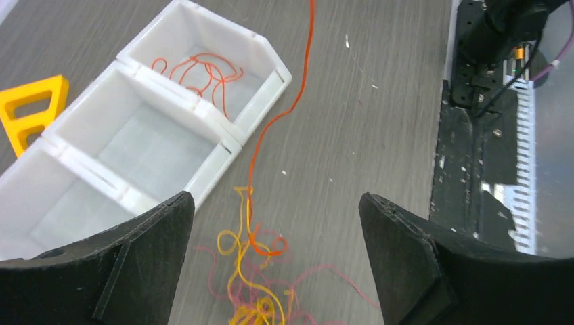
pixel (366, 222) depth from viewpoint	13.9 centimeters
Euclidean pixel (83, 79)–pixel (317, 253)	42.4 centimeters
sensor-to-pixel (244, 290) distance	33.9 centimeters
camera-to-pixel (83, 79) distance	43.6 centimeters
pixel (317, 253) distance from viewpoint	35.2 centimeters
